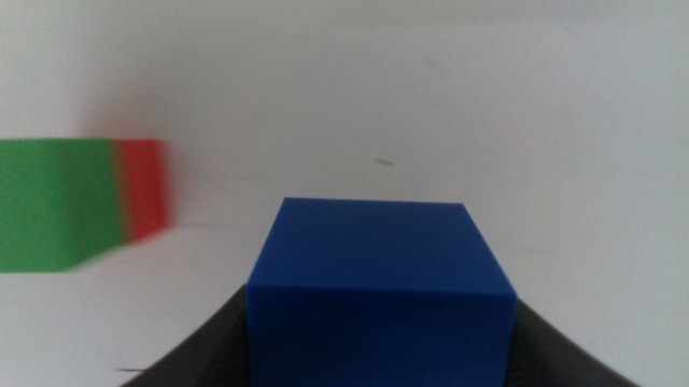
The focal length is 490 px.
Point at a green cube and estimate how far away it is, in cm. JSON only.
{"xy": [54, 204], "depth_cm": 17.1}
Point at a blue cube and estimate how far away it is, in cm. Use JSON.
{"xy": [379, 290], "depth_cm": 10.3}
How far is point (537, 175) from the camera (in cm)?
27.2
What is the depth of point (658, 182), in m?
0.270
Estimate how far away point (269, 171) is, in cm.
27.6
